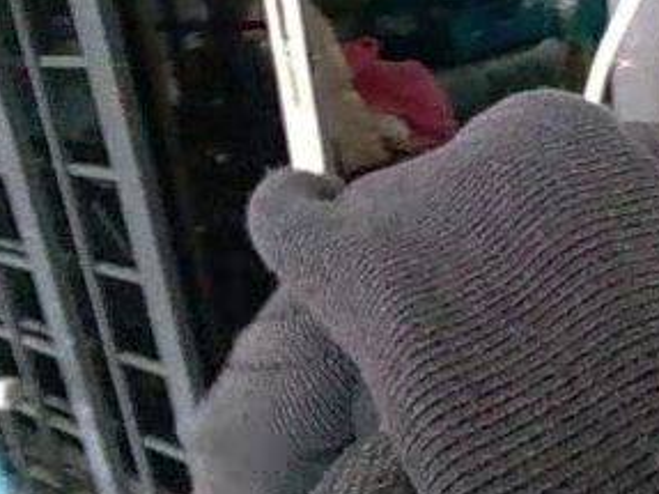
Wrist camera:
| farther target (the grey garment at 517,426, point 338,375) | point 338,375 |
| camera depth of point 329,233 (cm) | 8.1 |
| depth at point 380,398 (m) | 0.067 |
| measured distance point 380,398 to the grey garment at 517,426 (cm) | 1.1 |
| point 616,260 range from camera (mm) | 65 |
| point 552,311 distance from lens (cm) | 6.3 |
